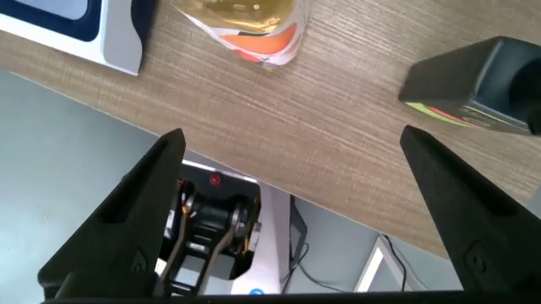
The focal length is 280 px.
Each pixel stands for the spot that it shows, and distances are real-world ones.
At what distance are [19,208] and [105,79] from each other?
127.1cm

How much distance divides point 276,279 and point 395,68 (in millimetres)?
766

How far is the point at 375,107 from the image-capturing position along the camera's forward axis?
0.800 ft

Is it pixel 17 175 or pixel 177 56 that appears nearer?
pixel 177 56

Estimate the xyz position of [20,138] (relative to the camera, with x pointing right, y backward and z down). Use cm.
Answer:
(-99.9, -109.0, -4.9)

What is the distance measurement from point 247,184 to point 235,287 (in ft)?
1.09

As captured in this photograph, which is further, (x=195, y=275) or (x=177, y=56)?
(x=195, y=275)

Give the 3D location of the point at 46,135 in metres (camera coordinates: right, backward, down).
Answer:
(-0.887, -1.082, -0.059)

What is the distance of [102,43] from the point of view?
203 mm

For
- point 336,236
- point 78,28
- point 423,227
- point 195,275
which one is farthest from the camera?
point 336,236

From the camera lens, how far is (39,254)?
45.66 inches

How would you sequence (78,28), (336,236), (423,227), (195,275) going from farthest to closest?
(336,236), (195,275), (423,227), (78,28)

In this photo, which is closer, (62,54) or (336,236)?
(62,54)

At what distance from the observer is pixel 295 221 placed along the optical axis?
890 millimetres

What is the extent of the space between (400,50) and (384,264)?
102.9 centimetres

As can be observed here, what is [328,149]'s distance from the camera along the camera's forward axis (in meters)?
0.25

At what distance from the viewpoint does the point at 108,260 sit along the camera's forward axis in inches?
2.60

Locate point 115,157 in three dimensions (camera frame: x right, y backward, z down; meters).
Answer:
(-0.607, -1.073, 0.028)

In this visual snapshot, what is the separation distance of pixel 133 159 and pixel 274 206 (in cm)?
62.0

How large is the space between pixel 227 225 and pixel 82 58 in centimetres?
69.4

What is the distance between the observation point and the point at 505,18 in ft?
0.75

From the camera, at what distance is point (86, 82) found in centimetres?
27.3

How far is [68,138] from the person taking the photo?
3.535ft
